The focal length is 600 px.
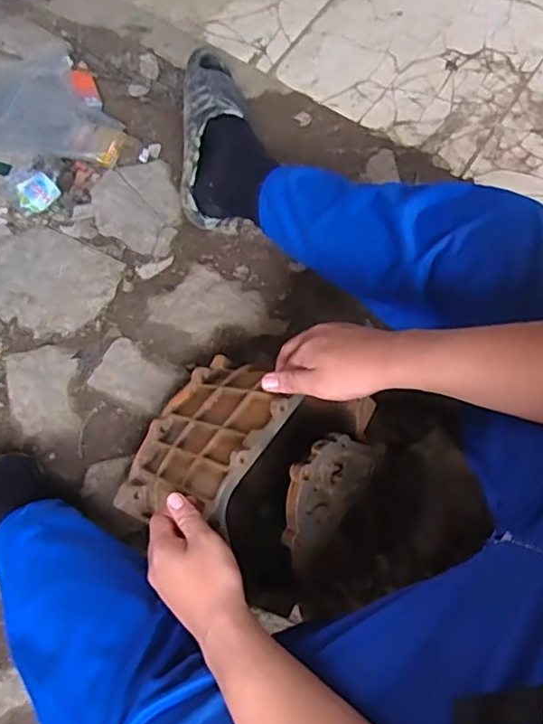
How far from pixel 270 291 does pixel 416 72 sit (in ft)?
1.658

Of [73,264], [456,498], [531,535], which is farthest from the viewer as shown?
[73,264]

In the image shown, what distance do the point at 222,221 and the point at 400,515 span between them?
0.545m

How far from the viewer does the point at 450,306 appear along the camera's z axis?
0.647 metres

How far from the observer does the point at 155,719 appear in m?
0.477

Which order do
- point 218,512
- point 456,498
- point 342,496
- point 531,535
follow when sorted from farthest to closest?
1. point 456,498
2. point 342,496
3. point 218,512
4. point 531,535

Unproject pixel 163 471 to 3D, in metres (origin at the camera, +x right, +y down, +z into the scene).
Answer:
(-0.129, 0.131, 0.710)

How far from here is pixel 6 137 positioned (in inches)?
42.83

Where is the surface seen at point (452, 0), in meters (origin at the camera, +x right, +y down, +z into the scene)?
(0.343, -0.682, 1.151)

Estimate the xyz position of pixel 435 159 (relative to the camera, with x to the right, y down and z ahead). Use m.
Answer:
(0.284, -0.350, 1.042)

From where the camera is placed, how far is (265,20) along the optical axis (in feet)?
3.784

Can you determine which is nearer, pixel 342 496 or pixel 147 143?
pixel 342 496

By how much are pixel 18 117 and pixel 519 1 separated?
945 millimetres

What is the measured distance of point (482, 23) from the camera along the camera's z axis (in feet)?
3.679

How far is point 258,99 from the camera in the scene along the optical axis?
1088mm

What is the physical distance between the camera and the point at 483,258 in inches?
24.43

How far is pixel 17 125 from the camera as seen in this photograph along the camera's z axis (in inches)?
43.10

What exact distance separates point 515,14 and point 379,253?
72.4cm

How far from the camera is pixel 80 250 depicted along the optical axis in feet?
3.356

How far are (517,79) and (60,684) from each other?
117.2 centimetres

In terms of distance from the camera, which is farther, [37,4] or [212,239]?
[37,4]

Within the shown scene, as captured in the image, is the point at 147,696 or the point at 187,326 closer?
the point at 147,696

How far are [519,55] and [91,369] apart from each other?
0.944 metres
